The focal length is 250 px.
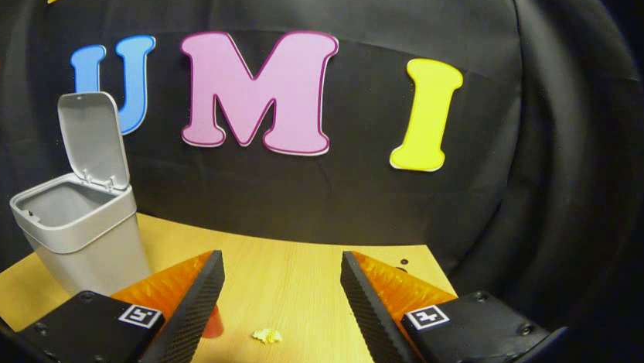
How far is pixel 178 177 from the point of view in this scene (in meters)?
0.554

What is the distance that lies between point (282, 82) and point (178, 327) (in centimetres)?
50.5

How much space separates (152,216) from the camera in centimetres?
60.3

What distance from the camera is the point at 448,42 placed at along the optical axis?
445 millimetres

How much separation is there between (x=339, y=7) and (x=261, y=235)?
668 mm

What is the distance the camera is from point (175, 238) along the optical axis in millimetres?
548

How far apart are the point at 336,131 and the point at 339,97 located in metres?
0.082

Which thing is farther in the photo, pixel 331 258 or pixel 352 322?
pixel 331 258

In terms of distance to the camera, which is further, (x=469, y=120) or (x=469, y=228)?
(x=469, y=228)

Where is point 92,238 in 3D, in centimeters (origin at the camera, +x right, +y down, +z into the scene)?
(-28.9, 9.8, 21.1)

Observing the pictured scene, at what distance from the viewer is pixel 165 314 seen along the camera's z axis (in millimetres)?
66

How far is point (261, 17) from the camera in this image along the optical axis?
399 mm

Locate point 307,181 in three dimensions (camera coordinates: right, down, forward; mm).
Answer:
(-34, 0, 585)

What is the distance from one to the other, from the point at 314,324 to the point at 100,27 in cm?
91.8

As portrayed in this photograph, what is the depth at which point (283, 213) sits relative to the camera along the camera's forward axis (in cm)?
62.2

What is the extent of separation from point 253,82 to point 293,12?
0.645ft

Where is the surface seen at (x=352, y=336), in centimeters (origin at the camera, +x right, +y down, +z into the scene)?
(7.3, 31.6, 36.5)

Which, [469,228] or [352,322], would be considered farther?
[469,228]

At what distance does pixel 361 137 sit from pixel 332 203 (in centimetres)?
19.9

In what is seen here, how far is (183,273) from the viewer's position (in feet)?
0.331

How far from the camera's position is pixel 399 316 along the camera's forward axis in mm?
78
